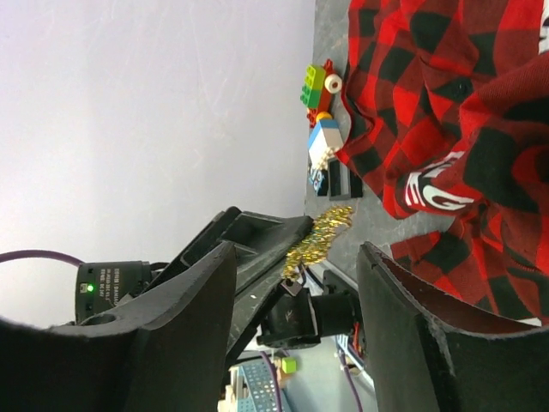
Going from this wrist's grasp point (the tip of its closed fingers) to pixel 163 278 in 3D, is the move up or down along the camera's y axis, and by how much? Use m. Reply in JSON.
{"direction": "down", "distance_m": 0.030}

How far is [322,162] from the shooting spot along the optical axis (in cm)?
61.8

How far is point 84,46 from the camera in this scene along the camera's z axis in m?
0.664

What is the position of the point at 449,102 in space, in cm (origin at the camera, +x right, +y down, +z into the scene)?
(16.7, -9.9, 34.3)

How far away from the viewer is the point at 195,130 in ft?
2.449

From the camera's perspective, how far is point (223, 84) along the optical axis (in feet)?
2.442

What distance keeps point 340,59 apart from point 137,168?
1.400 ft

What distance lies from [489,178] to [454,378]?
0.134 m

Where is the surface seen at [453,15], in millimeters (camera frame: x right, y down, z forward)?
(169, -180, 338)

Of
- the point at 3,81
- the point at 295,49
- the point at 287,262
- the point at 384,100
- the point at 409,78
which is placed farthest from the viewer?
the point at 295,49

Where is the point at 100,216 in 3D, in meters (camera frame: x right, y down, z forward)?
(-0.329, 0.021, 0.729)

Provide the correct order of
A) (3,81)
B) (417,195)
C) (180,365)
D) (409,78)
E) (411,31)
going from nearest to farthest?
(180,365) → (417,195) → (411,31) → (409,78) → (3,81)

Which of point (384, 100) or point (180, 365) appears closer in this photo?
point (180, 365)

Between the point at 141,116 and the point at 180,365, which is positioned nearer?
the point at 180,365

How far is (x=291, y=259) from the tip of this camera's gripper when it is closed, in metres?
0.032

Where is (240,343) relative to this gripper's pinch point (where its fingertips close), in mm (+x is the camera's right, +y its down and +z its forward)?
(-31, 72, 93)

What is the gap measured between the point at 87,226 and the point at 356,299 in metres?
0.517

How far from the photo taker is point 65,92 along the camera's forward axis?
26.35 inches

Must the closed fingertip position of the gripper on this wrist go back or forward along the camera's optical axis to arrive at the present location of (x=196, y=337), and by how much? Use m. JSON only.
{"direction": "back", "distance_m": 0.059}

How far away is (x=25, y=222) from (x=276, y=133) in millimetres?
500

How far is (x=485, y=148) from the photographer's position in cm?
16.7

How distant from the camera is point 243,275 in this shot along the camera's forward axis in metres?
0.203

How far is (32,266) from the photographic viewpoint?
2.341 feet

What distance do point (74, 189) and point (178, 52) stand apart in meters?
0.319

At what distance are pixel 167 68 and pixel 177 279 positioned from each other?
0.688 m

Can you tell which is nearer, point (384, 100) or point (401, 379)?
point (401, 379)

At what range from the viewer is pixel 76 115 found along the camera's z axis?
682 millimetres
